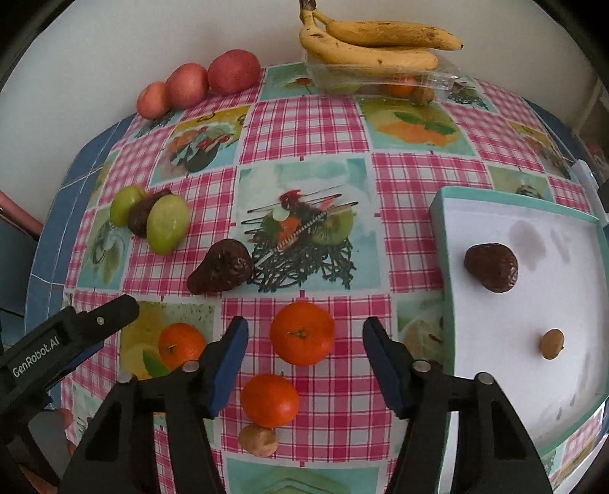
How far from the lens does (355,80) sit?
0.628 ft

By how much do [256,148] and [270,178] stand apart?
45 millimetres

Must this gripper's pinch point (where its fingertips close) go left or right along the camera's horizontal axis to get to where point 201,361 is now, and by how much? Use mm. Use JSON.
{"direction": "left", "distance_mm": 40}

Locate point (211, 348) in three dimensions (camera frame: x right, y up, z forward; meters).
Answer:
(-0.038, -0.036, 0.085)

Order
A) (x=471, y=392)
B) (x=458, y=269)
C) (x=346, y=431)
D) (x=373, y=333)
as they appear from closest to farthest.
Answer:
(x=471, y=392)
(x=373, y=333)
(x=346, y=431)
(x=458, y=269)

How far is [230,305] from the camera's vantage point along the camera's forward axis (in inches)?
6.58

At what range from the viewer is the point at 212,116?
0.251m

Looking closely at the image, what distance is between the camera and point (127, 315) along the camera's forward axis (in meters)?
0.118

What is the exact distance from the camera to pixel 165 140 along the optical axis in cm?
24.9

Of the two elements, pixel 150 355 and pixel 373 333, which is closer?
pixel 373 333

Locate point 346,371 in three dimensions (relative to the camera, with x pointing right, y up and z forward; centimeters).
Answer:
(2.9, -7.3, 14.1)

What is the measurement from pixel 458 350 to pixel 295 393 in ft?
0.378

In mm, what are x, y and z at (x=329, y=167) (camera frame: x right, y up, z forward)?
(23, 82, 191)

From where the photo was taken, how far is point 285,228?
18.1cm

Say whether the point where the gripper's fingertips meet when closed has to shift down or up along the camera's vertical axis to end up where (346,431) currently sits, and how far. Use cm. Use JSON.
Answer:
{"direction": "down", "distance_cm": 8.0}

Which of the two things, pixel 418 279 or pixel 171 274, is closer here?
pixel 418 279

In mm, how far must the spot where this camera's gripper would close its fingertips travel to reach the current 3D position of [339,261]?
58

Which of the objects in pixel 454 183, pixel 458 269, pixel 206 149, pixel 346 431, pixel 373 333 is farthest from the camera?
pixel 206 149

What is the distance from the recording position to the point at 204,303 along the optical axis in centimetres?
17.0

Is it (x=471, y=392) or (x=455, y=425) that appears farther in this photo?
(x=455, y=425)

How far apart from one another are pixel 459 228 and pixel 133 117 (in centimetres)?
58.8

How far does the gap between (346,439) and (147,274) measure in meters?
0.220

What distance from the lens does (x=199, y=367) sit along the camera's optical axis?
0.239 ft

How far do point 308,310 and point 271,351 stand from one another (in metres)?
0.047

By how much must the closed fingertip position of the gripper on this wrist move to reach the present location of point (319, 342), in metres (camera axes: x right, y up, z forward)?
(0.008, -0.009, -0.005)

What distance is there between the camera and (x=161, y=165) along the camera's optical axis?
0.756 ft

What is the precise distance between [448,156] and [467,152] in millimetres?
28
